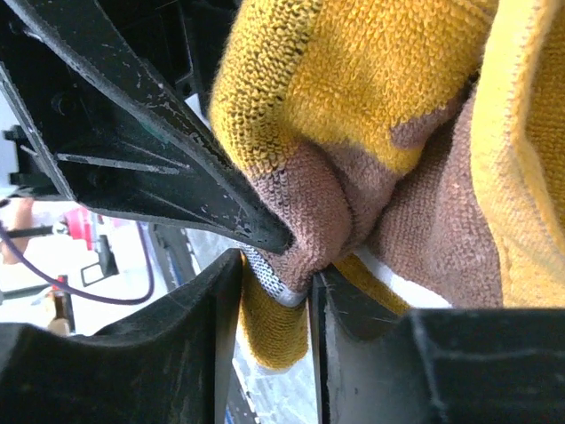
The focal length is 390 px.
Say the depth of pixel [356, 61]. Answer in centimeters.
8.2 cm.
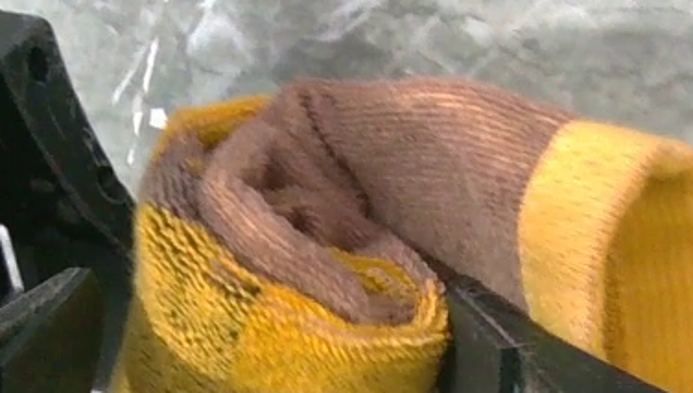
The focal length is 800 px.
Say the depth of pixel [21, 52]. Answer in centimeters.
16.3 cm.
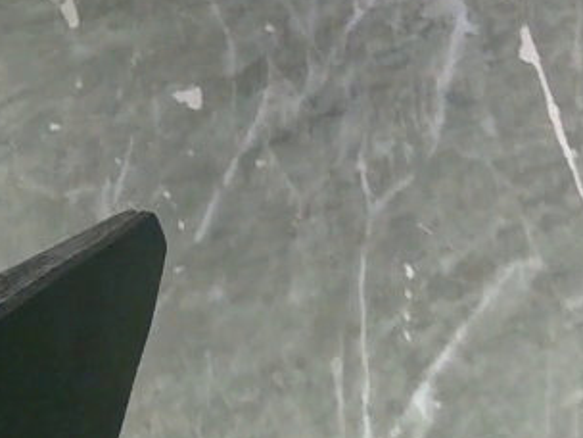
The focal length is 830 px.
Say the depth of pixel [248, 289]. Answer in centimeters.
40.0 cm.
